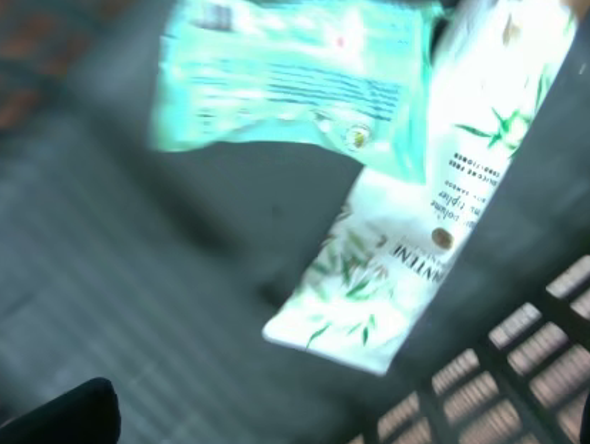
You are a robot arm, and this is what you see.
For alignment with the white leaf-printed pack at 374,276, is a left correction of the hand required?
no
Distance of the white leaf-printed pack at 374,276 from the lens (centimeters)?
20.9 centimeters
